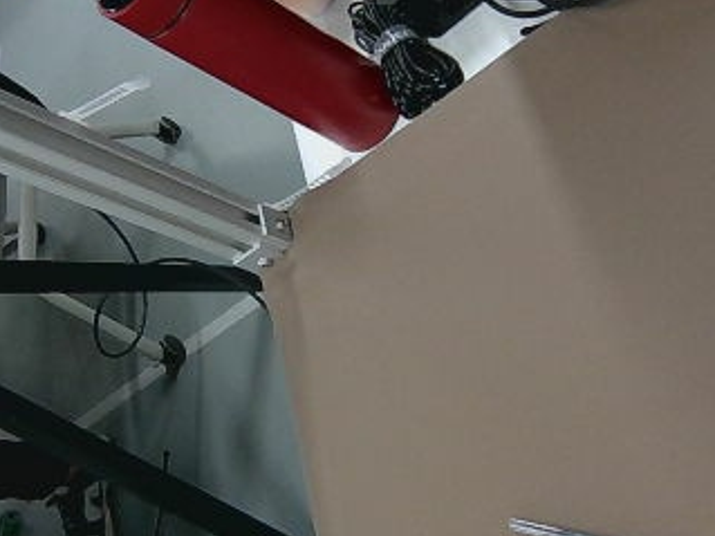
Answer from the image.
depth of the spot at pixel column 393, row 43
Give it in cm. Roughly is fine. 70 centimetres
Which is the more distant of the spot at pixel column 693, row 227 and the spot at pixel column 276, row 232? the spot at pixel column 276, row 232
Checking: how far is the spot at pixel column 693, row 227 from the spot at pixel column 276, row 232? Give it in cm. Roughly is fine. 26 centimetres
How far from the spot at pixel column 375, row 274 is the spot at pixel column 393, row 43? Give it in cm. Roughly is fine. 17 centimetres
